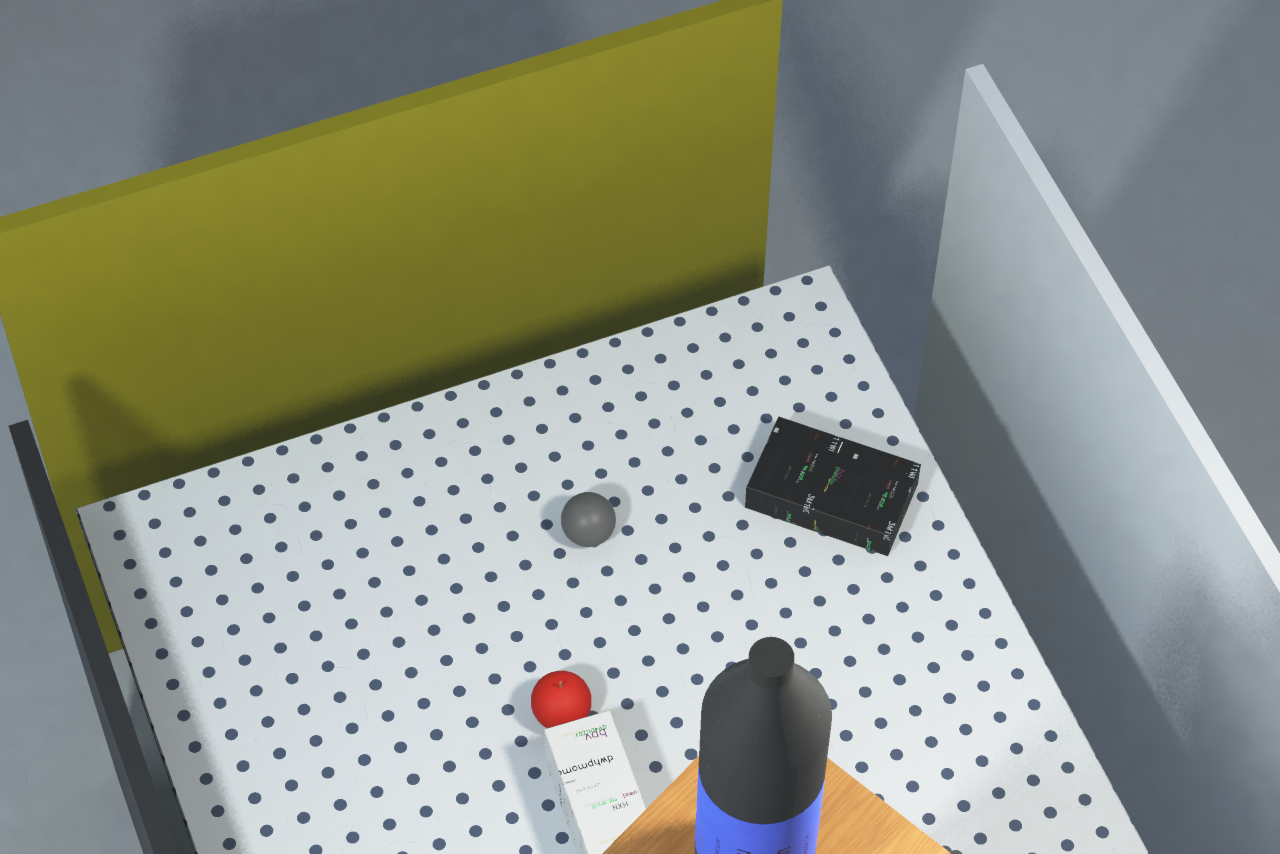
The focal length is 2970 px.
Need depth of point (275, 491) from the camera. In feet, please. Just the number. -> 10.2
How far does the camera sit from point (183, 496), in feet? Just the number. -> 10.1
Point (786, 516) further away than the bottle @ (762, 756)? (Y/N) -> Y.
Could you estimate how far the box @ (832, 486) is from the camera, in feet? Just the number. -> 10.0
farther from camera: point (946, 472) than the ball @ (588, 519)? (Y/N) -> Y.
